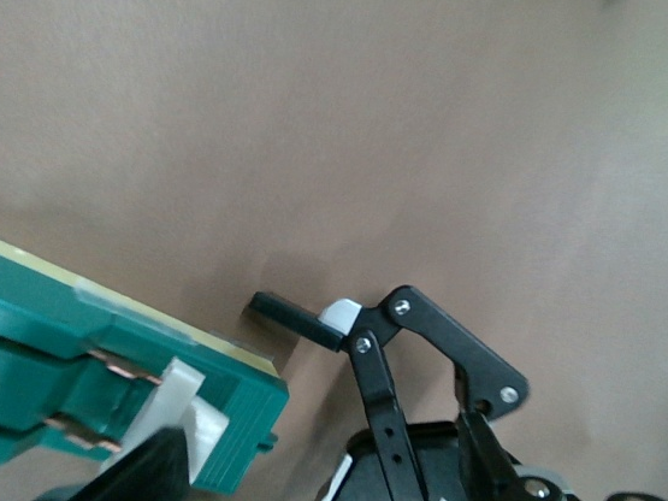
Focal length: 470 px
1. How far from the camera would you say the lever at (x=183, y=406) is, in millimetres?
The depth is 139 millimetres.
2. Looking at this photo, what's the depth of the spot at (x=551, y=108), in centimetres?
Around 22.6 centimetres.
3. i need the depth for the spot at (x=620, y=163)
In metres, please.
Approximately 0.251 metres.
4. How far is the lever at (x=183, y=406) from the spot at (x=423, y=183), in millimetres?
Around 132 millimetres, point to point.
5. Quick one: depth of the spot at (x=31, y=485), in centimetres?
Roughly 17.0 centimetres from the viewpoint.
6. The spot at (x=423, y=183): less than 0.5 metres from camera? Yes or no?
yes
